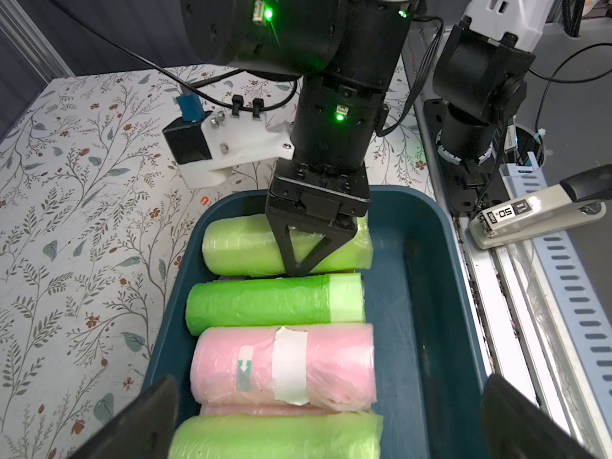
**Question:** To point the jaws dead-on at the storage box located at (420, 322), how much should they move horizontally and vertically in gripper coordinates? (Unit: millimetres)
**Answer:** right 91 millimetres, then down 135 millimetres

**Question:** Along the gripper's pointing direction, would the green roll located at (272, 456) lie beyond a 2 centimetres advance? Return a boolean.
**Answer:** true

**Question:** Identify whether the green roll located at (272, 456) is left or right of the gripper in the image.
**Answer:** left

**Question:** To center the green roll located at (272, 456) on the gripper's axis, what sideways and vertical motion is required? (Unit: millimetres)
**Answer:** left 33 millimetres, then down 118 millimetres

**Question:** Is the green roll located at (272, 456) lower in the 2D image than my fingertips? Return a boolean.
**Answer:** true

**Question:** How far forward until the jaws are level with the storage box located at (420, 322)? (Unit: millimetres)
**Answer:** 162 millimetres

